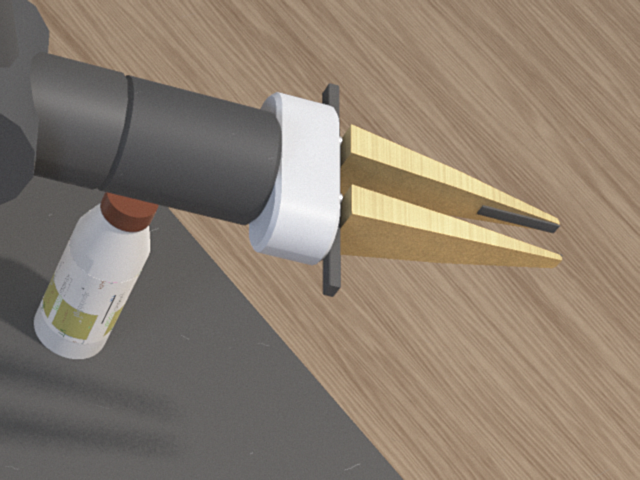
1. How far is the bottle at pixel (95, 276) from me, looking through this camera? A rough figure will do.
Estimated at 1.3 m.
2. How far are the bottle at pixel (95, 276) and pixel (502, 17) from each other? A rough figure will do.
Roughly 1.6 m.
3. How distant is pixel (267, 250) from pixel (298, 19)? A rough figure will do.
About 1.6 m.
